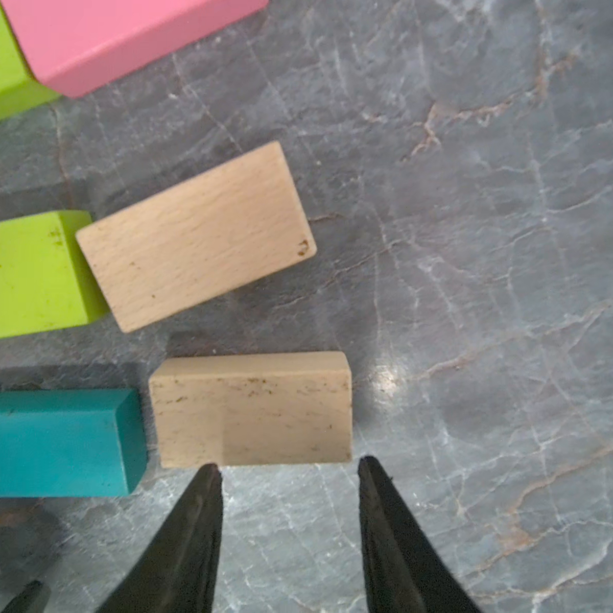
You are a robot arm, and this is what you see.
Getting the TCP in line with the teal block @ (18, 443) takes 86 mm left and 0 mm up.
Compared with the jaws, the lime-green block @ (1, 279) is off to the left.
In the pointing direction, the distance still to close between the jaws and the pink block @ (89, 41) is 35 mm.
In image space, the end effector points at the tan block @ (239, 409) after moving up.
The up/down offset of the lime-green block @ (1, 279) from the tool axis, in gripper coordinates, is 49 mm up.
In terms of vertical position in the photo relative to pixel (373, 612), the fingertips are further up.
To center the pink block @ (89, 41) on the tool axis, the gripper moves 48 mm left and 102 mm up.
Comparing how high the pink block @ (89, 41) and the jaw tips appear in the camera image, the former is higher.
